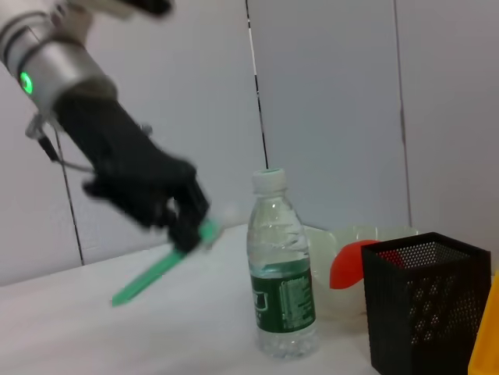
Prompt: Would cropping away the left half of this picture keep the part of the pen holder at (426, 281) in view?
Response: Yes.

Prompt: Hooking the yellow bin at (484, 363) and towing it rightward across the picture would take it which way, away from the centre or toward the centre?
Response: Away from the centre.

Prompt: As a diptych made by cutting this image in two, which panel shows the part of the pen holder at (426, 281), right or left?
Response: Right.

